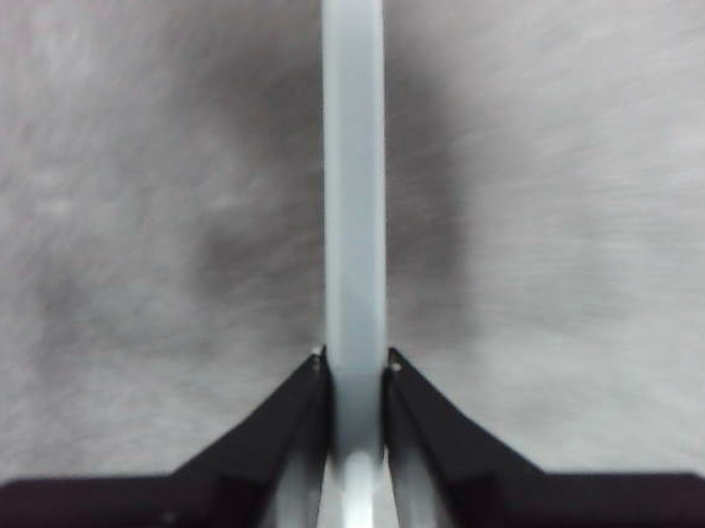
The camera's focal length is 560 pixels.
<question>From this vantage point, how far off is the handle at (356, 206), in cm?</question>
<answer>About 11 centimetres</answer>
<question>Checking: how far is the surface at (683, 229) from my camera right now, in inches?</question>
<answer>About 8 inches</answer>
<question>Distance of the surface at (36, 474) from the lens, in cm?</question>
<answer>About 17 centimetres</answer>
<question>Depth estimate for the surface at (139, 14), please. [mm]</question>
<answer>About 193 millimetres</answer>
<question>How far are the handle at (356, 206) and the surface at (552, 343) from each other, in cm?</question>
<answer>About 11 centimetres</answer>
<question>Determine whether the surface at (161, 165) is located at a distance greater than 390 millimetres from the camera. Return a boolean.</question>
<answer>False</answer>
